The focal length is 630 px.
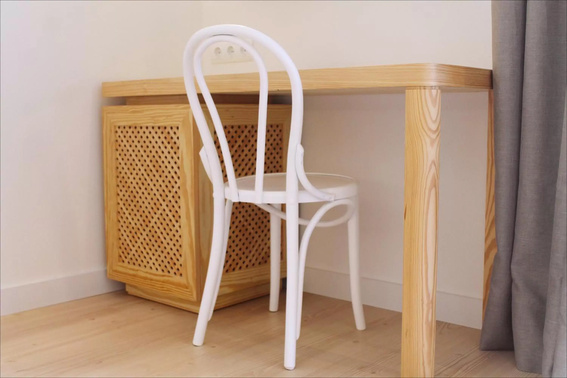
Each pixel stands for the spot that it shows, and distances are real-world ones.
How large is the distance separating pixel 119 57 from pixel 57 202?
23.8 inches

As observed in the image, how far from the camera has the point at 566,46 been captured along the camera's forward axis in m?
1.56

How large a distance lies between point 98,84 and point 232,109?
60 centimetres

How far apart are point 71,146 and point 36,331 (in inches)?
26.8

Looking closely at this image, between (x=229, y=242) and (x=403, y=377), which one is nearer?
(x=403, y=377)

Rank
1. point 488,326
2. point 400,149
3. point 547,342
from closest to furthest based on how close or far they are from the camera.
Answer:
point 547,342
point 488,326
point 400,149

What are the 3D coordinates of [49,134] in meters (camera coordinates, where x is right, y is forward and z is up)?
(-0.83, 2.23, 0.19)

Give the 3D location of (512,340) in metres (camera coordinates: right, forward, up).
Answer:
(0.64, 1.76, -0.42)

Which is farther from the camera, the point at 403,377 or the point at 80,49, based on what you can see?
the point at 80,49

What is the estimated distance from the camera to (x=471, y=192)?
77.1 inches

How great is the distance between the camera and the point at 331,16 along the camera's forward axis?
2.25 metres

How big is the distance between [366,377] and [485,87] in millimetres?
818

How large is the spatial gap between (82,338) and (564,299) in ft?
4.47

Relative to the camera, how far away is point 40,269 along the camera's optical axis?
88.1 inches

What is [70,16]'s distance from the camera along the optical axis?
2264 millimetres

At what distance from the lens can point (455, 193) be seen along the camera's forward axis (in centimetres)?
199

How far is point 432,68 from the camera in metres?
1.47

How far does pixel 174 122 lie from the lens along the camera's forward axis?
2.09 meters

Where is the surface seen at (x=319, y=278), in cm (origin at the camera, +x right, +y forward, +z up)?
(14, 238, -34)

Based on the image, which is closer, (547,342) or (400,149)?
(547,342)

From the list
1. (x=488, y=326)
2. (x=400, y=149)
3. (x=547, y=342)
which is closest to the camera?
(x=547, y=342)

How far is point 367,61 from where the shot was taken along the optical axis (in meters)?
2.16

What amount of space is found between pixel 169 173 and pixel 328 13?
2.64 ft
